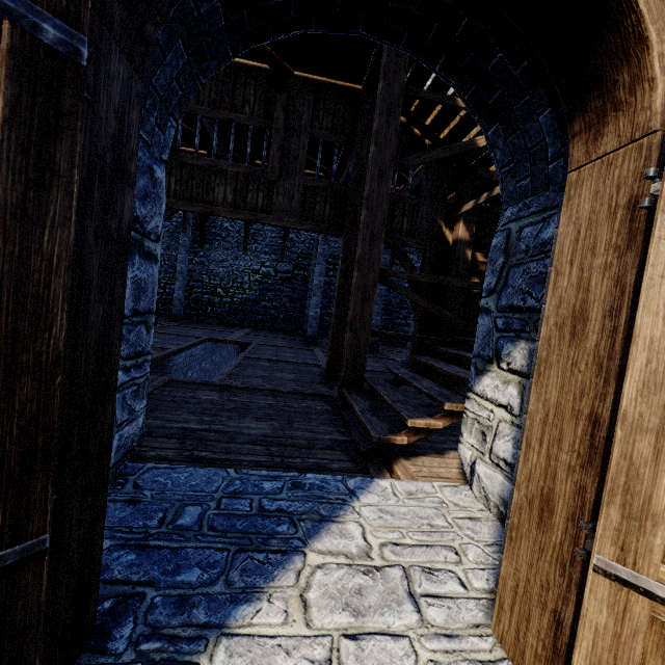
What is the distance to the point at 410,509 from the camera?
8.20 feet

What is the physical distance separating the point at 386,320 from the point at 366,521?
55.2 ft

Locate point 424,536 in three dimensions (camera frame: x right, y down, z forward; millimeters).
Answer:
(609, 1353, 2203)

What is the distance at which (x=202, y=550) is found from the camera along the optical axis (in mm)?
1838

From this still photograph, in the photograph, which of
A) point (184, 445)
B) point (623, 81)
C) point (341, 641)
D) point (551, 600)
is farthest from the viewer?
point (184, 445)

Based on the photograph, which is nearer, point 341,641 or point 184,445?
point 341,641

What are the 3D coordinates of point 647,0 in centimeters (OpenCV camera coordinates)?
(96, -101, 101)

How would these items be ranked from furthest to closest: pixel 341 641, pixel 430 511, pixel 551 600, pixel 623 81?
pixel 430 511, pixel 341 641, pixel 551 600, pixel 623 81

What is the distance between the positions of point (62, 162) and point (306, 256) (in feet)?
59.7

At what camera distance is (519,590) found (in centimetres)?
139

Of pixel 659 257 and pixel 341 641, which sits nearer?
pixel 659 257

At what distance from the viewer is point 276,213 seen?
6664 mm

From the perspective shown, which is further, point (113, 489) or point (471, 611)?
point (113, 489)

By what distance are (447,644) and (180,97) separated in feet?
11.8

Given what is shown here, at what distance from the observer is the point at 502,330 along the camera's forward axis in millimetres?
2695

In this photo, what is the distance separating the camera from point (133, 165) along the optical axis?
45.7 inches

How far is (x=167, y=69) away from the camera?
6.98 ft

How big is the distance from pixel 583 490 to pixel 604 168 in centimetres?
117

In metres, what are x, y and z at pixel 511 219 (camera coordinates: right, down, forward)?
(1.48, -0.93, 2.75)

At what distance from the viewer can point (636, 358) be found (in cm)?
96

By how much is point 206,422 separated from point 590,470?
11.7ft

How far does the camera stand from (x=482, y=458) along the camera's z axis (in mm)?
2750

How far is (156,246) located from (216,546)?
2.10m
